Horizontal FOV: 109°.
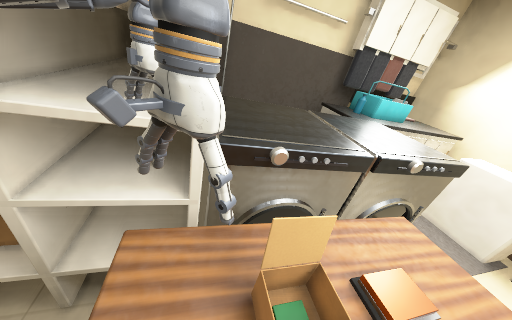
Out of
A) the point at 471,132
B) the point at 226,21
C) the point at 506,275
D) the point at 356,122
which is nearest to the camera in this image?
the point at 226,21

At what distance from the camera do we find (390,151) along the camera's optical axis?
0.983 meters

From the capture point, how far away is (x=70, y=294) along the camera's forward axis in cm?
92.8

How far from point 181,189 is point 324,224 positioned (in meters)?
0.616

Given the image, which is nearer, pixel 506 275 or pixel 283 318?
pixel 283 318

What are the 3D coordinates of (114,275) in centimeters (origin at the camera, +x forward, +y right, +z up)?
(40.6, -31.1, -25.4)

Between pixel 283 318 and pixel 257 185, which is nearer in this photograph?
pixel 283 318

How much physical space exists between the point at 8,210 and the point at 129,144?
48.3cm

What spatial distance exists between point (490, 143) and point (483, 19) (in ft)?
5.249

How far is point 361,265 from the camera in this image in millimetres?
570

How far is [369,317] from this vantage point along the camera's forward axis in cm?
44.8

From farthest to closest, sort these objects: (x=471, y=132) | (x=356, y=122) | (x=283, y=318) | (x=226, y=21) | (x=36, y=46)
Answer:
(x=471, y=132) → (x=356, y=122) → (x=36, y=46) → (x=283, y=318) → (x=226, y=21)

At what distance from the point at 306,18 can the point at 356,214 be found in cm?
219.8

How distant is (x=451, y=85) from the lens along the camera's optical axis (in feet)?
8.580

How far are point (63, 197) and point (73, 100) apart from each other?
0.342 m

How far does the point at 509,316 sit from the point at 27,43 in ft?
5.599

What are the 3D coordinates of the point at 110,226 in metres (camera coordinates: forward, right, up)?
(1.021, -0.804, -0.368)

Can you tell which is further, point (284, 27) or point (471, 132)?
point (471, 132)

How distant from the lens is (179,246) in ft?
1.622

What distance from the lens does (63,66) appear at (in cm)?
77.6

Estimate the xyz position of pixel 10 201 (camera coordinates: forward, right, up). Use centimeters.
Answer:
(58.9, -78.3, -13.2)

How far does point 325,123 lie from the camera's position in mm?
1245

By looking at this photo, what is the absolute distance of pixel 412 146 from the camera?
118.8 cm
